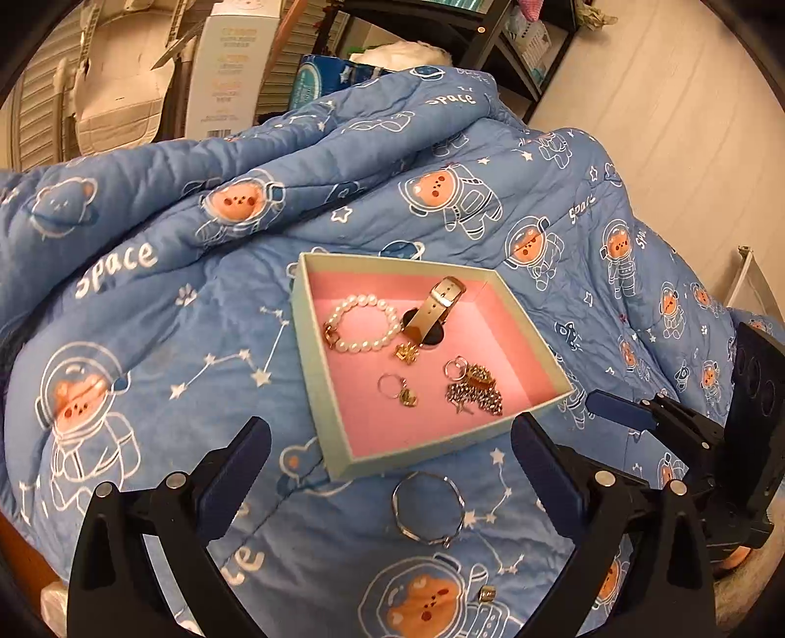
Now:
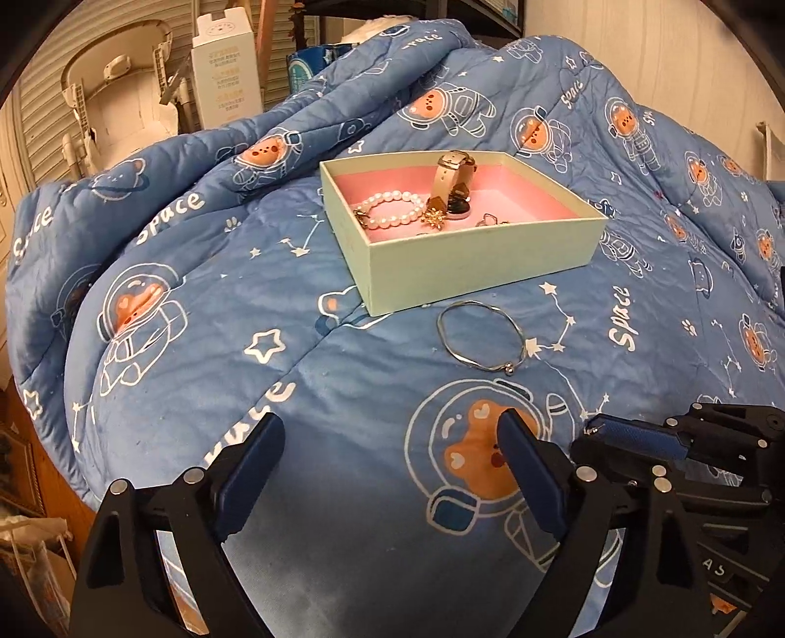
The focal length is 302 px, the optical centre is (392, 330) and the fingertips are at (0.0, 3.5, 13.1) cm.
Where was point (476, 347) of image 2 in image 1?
[422, 521]
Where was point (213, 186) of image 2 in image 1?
[171, 240]
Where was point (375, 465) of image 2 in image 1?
[335, 624]
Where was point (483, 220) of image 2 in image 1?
[453, 360]
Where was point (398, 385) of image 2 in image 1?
[353, 564]
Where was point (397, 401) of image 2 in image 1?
[352, 577]
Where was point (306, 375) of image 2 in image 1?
[272, 545]
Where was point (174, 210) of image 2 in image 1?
[122, 262]
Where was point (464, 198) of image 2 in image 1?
[442, 325]
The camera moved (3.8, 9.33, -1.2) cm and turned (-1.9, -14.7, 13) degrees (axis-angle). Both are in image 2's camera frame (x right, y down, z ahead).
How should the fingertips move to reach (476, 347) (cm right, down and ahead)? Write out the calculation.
Same point in image 1: (422, 521)
Lens distortion: too large to triangulate
Depth by eye ~ 16.1 cm
Right of the camera = (x - centre x) * depth / focal length = (476 - 392) * 16.1 / 302 = 4.5 cm
Down from the camera = (y - centre y) * depth / focal length = (347 - 330) * 16.1 / 302 = 0.9 cm
From the fingertips = (right, down, depth) - fingertips = (4.5, 0.9, 16.1) - (0.0, 3.5, 13.1) = (4.5, -2.6, 3.0) cm
Between the fingers? no
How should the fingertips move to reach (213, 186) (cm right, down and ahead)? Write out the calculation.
Same point in image 1: (171, 240)
Lens distortion: too large to triangulate
Depth by eye ~ 22.0 cm
Right of the camera ~ -16.6 cm
Down from the camera ~ -13.3 cm
From the fingertips = (right, down, depth) - fingertips = (-16.6, -13.3, 22.0) - (0.0, 3.5, 13.1) = (-16.6, -16.8, 8.9) cm
Between the fingers? no
